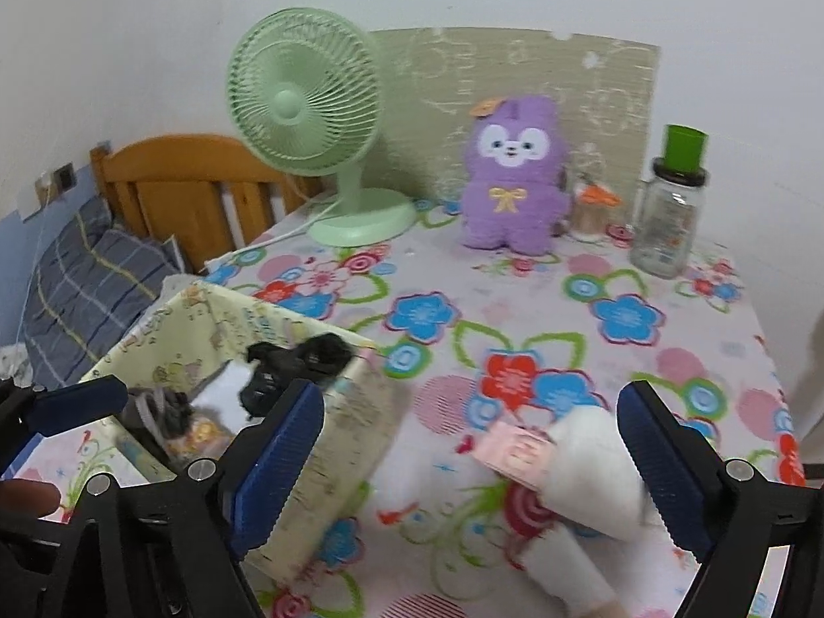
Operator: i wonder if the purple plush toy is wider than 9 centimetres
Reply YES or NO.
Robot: YES
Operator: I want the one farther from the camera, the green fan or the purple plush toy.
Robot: The purple plush toy
